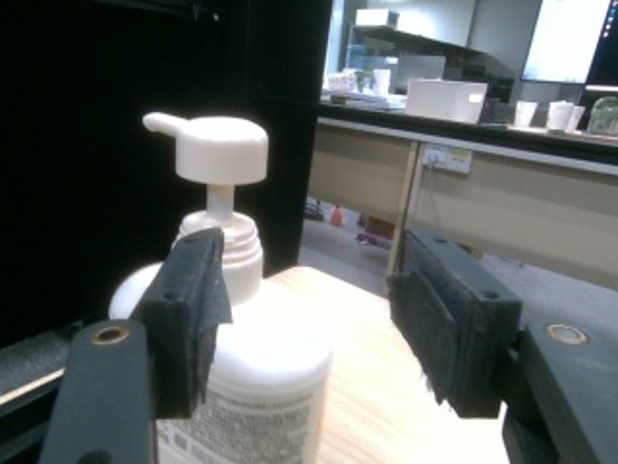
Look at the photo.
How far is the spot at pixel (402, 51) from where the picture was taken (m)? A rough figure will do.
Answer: 5.2 m
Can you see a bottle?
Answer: yes
